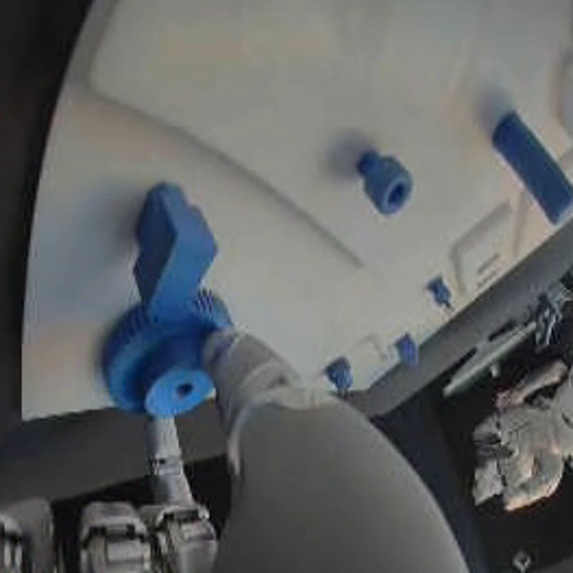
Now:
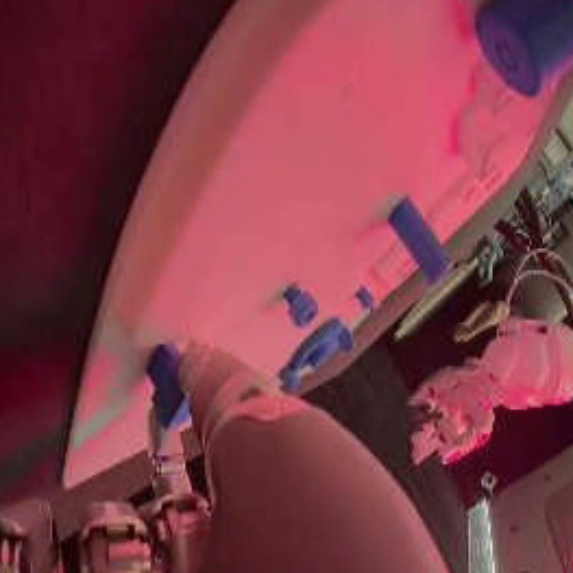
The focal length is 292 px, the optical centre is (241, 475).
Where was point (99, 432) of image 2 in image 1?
[68, 332]
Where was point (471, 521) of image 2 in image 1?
out of view
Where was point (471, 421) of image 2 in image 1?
[539, 467]
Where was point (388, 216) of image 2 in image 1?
[495, 129]
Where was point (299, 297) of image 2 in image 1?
[380, 164]
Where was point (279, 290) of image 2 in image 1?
[352, 158]
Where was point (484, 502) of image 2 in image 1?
out of view
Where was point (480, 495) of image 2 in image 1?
out of view
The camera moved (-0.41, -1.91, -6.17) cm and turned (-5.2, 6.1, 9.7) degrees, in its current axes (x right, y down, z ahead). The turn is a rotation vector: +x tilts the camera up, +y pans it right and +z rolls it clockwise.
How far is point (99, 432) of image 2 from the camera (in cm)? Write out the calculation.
Match in image 1: (68, 332)
Lens distortion: too large to triangulate
Estimated depth ≈ 14.0 cm
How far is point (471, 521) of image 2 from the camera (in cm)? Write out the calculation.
Match in image 1: out of view, so can't triangulate
Estimated depth ≈ 225.6 cm
